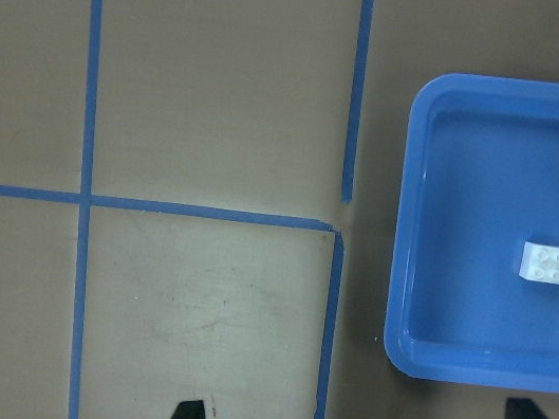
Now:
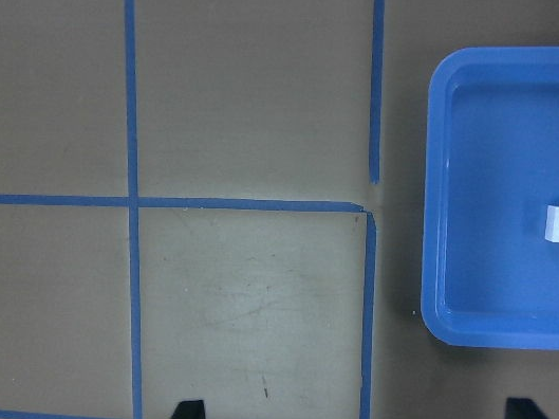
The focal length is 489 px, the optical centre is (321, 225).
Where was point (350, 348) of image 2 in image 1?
[306, 372]
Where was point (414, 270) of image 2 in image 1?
[380, 296]
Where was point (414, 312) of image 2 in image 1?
[376, 339]
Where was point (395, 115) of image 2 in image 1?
[373, 134]
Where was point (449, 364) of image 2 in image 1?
[407, 395]
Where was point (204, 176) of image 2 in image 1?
[165, 178]
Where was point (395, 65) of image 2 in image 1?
[378, 81]
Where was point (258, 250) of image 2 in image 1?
[217, 262]
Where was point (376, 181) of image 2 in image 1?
[348, 200]
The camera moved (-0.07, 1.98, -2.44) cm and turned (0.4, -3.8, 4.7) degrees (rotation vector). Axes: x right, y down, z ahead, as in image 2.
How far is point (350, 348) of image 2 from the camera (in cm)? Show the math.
Same point in image 1: (306, 372)
Lens distortion: small
With the camera's turn undone = (306, 372) rotated by (-0.4, 3.8, -4.7) degrees = (351, 375)
Parallax in y = 375 - 348 = 27 px
Pixels from centre = 375 - 225 = 150 px
Depth = (focal length * move down - pixels from centre * move ahead) / parallax = (489 * 1.98 - 150 * (-2.44)) / 27 = (968.22 - (-366)) / 27 = 1334.22 / 27 = 49.4 cm
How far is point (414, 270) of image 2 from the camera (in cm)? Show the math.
Same point in image 1: (380, 296)
Lens distortion: small
With the camera's turn undone = (380, 296) rotated by (-0.4, 3.8, -4.7) degrees = (419, 294)
Parallax in y = 294 - 270 = 24 px
Pixels from centre = 294 - 225 = 69 px
Depth = (focal length * move down - pixels from centre * move ahead) / parallax = (489 * 1.98 - 69 * (-2.44)) / 24 = (968.22 - (-168.36)) / 24 = 1136.58 / 24 = 47.4 cm
